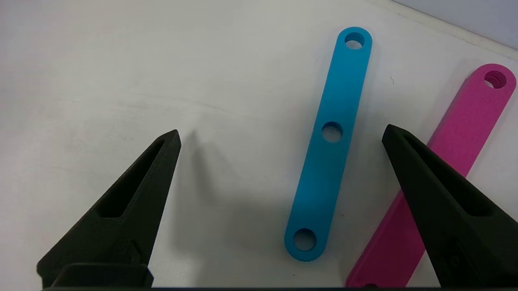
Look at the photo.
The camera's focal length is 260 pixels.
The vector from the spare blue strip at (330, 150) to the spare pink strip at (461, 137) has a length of 2.3 in.
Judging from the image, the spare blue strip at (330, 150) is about 4.6 in long.
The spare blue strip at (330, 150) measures 0.7 in across.
